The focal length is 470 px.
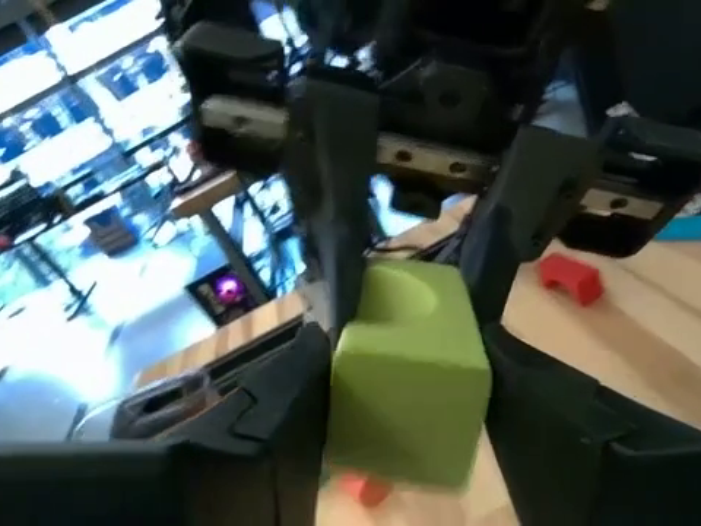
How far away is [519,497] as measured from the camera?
0.082 m

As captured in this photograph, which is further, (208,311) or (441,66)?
(208,311)

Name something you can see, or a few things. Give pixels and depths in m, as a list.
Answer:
- light green arch block [414, 364]: 0.087 m

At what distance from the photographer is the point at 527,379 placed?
0.255 feet

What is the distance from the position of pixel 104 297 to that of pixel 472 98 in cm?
434.6

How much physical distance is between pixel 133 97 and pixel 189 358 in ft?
11.338

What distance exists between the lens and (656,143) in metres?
0.151

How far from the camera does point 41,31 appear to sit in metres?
3.394

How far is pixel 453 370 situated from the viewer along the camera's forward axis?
0.087 meters

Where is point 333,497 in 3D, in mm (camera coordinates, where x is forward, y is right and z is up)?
(414, -15, -207)

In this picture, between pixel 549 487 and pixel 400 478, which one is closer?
pixel 549 487

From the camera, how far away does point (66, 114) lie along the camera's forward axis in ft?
11.636

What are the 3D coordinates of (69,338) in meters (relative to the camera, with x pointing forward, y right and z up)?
(3.607, -2.142, -0.574)

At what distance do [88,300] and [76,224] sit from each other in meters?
0.642

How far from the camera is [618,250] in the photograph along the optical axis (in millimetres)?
190

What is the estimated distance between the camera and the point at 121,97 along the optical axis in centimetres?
357.3

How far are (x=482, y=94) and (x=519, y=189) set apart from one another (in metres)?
0.037

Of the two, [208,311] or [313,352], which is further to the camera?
[208,311]
